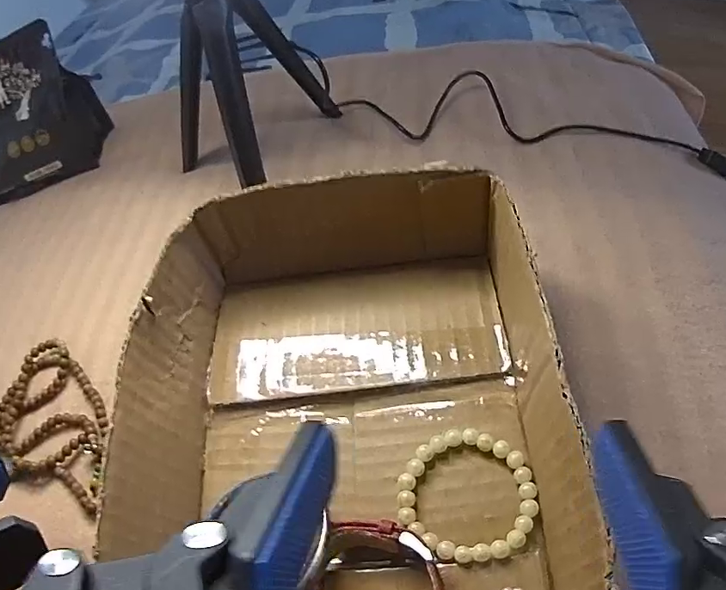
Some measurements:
- What's the camera's distance to the spot at pixel (505, 99)? Use centimeters. Return JSON.
- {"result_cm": 39.0}
- Find the depth of the spot at pixel (107, 110). Use centimeters. Return JSON.
- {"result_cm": 50.9}
- How far back from the spot at pixel (439, 221) is the spot at pixel (381, 29) along the optical axis? Use centimeters. Return JSON.
- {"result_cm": 26.3}
- Order the spot at pixel (383, 483) and the spot at pixel (247, 366) by distance to the camera: which is closest? Return JSON.
- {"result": "spot at pixel (383, 483)"}
